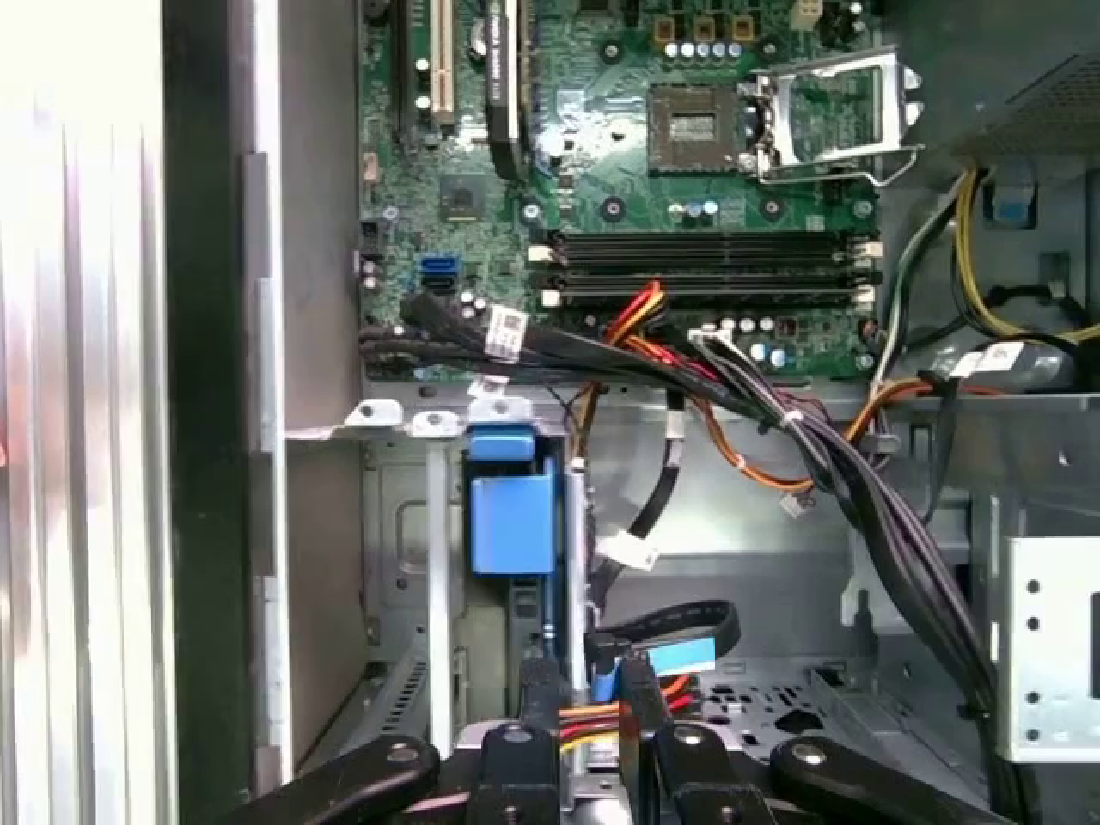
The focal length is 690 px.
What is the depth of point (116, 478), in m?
0.343
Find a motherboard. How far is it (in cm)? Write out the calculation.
Pixel: (562, 146)
Edges: (361, 189), (875, 189)
Size in the image = 875 − 361 = 514 px
Physical size ≈ 24.1 cm
Depth = focal length × physical size / size in the image = 690 × 24.1 / 514 = 32.4 cm
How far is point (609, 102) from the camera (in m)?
0.319
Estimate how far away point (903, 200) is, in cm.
32.8
